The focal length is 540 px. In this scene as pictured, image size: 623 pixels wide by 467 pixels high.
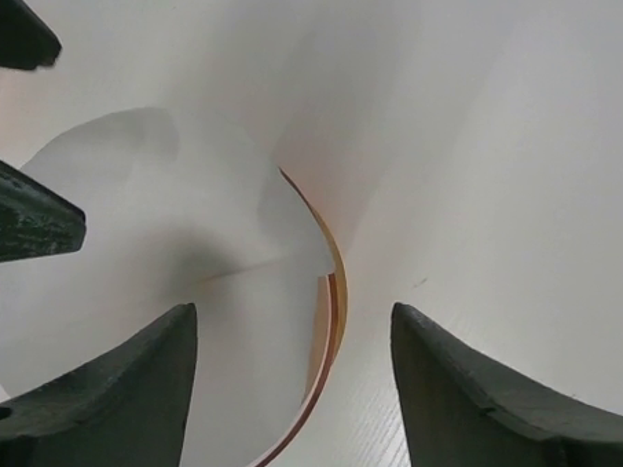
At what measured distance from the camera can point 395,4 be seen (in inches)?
14.66

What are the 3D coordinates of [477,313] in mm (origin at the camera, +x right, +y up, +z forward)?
(109, -52, 353)

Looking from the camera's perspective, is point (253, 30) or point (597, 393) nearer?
point (597, 393)

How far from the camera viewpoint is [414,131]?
365 mm

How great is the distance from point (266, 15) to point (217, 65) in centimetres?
4.8

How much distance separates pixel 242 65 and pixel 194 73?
3.4cm

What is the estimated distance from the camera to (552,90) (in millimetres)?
361

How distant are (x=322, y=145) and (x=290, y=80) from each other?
1.98 inches

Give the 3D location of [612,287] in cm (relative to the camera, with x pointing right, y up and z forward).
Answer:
(19.4, -3.5, 34.9)

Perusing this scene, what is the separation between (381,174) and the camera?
364 mm

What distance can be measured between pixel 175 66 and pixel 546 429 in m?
0.367

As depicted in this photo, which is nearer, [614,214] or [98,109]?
[614,214]

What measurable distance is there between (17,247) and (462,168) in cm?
29.4

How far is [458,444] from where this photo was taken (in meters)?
0.086

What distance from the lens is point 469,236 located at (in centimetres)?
35.7

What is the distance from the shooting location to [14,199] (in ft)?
0.379

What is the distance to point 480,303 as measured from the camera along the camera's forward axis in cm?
35.4

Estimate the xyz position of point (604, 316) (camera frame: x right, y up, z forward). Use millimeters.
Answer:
(189, -53, 348)

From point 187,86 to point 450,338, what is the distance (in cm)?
31.4

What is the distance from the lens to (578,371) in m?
0.346
